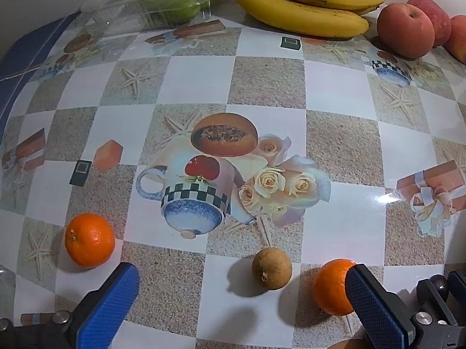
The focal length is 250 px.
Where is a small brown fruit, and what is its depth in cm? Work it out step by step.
Location: (270, 265)
Endpoints: (258, 282), (286, 254)
Size in pixels = sqrt((286 - 258)**2 + (282 - 254)**2) = 40 px
Actual size ~ 2.4 cm
Distance = focal length * actual size / size in pixels = 250 * 2.4 / 40 = 15.0 cm
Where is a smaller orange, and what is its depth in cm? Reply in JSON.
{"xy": [88, 232], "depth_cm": 14.5}
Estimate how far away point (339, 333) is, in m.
0.145
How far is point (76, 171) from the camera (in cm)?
19.2
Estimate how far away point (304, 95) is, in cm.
19.9
